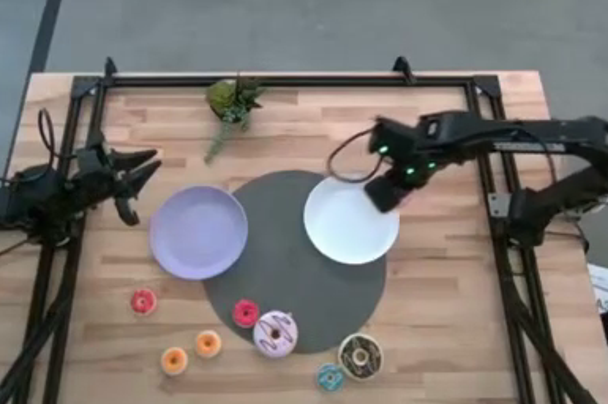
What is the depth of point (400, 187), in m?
0.929
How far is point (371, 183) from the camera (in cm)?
90.7
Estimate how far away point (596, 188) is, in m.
0.752
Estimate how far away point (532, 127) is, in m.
0.709
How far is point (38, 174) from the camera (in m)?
0.791
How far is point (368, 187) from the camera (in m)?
0.907
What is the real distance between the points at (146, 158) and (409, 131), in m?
0.463
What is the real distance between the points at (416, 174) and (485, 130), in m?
0.166
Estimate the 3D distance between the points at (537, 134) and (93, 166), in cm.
67.2
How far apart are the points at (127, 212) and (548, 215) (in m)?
0.721
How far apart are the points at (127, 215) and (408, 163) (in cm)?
48.7
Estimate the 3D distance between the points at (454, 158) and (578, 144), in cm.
16.5
